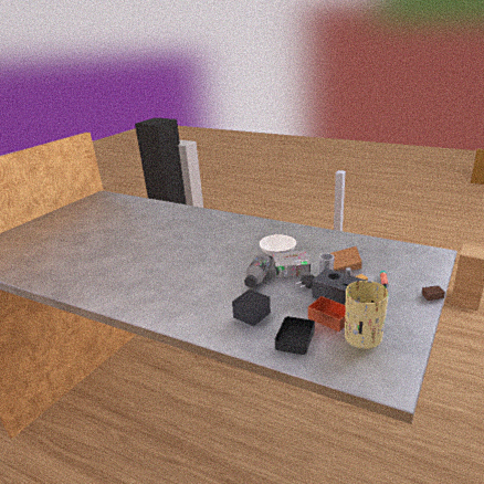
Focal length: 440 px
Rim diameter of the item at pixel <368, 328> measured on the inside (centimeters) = 8.1
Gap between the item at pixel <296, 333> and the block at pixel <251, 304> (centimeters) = 5.6
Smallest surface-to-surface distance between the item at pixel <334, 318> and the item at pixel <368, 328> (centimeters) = 0.8
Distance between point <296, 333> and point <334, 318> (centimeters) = 8.7
